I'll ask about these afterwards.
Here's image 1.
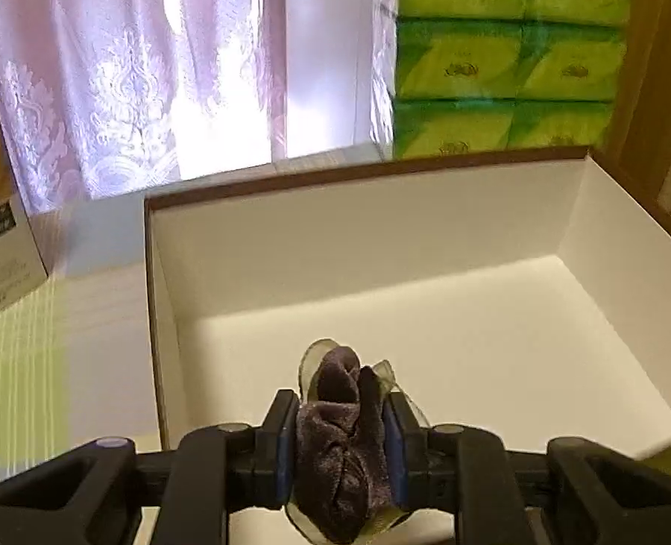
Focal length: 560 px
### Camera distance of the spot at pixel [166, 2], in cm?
Approx. 115.0 centimeters

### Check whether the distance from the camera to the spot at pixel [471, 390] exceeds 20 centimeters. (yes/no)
Yes

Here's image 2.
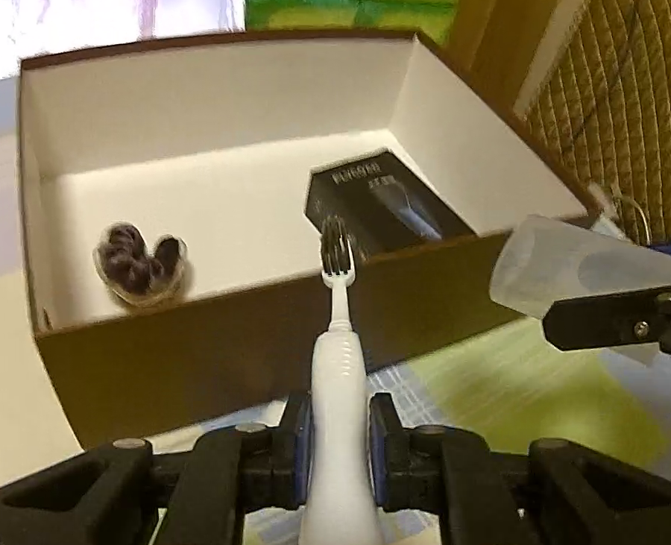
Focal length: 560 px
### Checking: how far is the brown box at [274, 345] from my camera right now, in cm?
Approx. 28.2 centimeters

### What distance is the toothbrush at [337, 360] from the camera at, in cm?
Approx. 15.0 centimeters

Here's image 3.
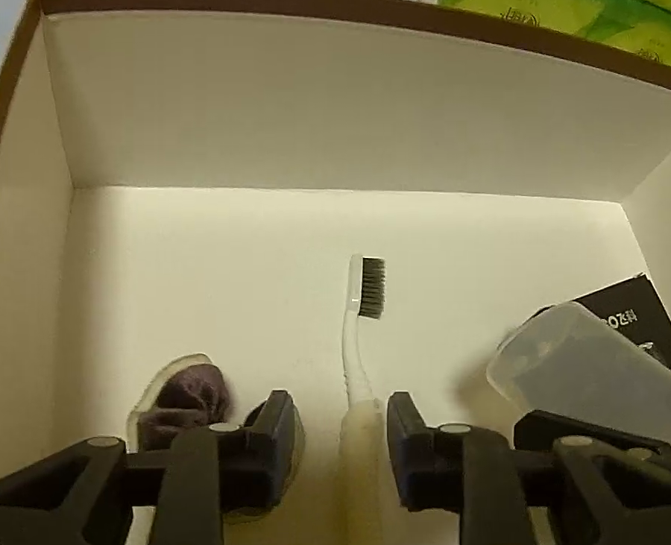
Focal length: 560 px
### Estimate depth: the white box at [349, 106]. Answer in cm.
Approx. 23.4 centimeters

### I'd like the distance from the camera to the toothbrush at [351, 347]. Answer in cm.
Approx. 24.5 centimeters

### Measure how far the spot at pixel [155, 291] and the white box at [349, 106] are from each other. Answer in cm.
Approx. 11.7 centimeters

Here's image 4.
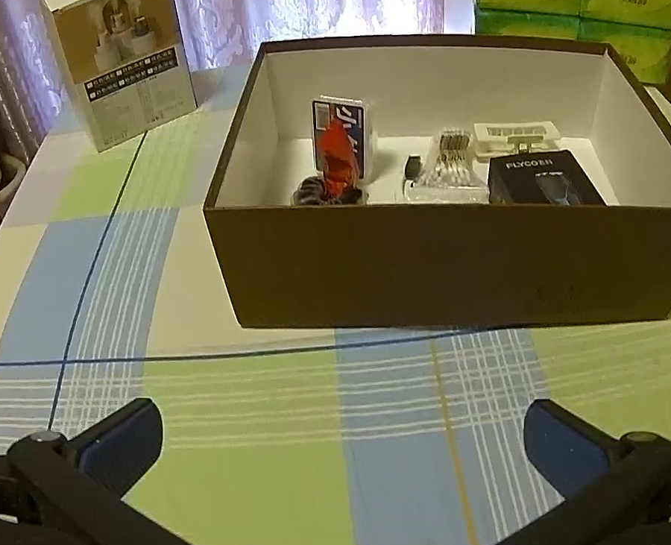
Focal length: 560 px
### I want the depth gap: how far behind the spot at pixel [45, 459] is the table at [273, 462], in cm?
Approx. 26.4 centimeters

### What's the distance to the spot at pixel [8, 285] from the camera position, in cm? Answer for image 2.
Approx. 34.6 centimeters

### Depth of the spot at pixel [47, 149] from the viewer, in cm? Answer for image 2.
Approx. 39.3 centimeters

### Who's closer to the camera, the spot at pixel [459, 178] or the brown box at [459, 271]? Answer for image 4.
The brown box at [459, 271]

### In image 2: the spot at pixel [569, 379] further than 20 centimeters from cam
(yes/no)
Yes

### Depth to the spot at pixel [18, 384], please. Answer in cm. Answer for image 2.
Approx. 30.2 centimeters

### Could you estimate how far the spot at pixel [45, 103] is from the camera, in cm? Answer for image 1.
Approx. 117.3 centimeters

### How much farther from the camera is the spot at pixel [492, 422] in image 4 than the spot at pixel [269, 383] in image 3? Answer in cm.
12.3 centimeters

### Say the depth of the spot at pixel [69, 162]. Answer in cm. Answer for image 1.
Approx. 130.5 centimeters

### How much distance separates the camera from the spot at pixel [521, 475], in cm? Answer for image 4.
Approx. 32.5 centimeters

